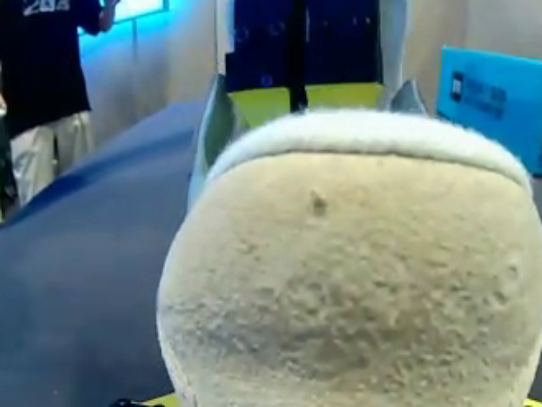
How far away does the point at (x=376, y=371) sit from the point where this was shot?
Around 4.4 cm
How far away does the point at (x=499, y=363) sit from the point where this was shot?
Around 4.2 cm
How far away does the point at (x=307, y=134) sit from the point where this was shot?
Around 5.1 cm
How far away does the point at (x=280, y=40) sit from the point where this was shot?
Around 9.5 cm
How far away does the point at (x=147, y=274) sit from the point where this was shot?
Around 22.1 cm
